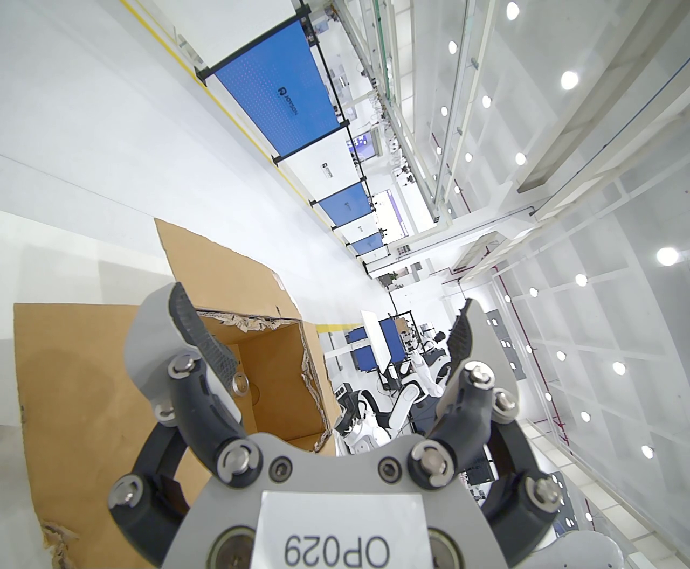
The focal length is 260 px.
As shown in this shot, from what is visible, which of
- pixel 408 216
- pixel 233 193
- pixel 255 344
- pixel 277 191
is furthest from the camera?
pixel 408 216

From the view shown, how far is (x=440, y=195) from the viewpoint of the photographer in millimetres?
6968

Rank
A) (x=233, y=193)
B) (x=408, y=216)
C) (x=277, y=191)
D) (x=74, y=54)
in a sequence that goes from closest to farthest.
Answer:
(x=74, y=54) < (x=233, y=193) < (x=277, y=191) < (x=408, y=216)

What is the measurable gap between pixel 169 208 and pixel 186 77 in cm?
164.9

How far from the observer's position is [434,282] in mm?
7967

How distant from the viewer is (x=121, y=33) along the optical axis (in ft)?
4.850

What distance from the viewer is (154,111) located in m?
1.590

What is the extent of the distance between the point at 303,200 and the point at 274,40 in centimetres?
236.0

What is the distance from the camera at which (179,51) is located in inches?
84.69

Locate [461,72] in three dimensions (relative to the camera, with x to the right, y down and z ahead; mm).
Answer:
(2437, -4232, 4735)

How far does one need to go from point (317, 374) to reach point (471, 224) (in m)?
7.006

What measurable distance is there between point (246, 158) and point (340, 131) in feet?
5.323

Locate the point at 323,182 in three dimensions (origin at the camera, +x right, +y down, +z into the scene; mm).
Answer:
(-205, -1932, 4599)

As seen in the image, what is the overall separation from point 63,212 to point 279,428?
3.586 feet

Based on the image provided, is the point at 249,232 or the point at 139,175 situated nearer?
the point at 139,175

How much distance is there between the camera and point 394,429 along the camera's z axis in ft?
8.159

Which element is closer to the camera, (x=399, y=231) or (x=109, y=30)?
(x=109, y=30)

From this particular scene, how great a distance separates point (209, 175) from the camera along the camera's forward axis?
1.972m

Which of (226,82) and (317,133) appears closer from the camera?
(226,82)

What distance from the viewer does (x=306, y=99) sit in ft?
9.776

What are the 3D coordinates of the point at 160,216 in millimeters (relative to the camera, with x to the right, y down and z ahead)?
(-920, -393, 1325)

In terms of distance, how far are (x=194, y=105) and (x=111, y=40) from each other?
2.522 feet

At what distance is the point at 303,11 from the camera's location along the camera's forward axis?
2126 mm
